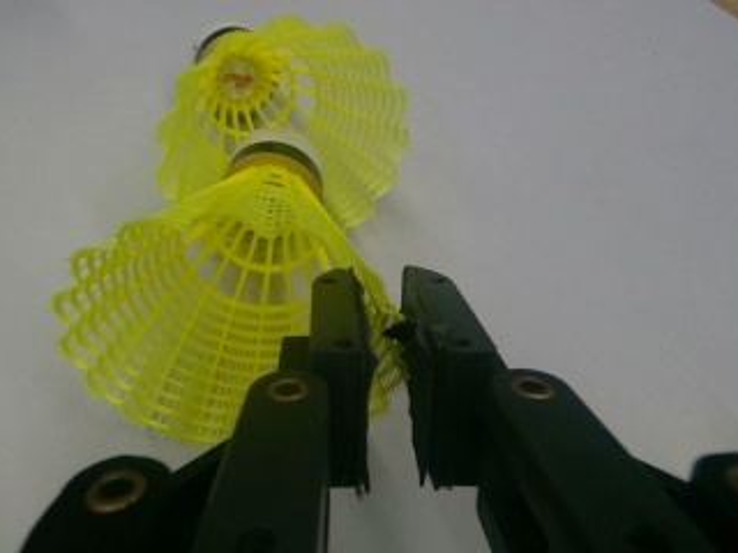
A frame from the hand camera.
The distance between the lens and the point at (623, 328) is sixteen centimetres.
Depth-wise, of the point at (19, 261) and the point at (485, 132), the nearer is the point at (19, 261).
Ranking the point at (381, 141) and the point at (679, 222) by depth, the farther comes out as the point at (679, 222).
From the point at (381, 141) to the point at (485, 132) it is seven centimetres.
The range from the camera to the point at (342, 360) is seven centimetres.
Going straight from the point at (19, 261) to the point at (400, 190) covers eleven centimetres.
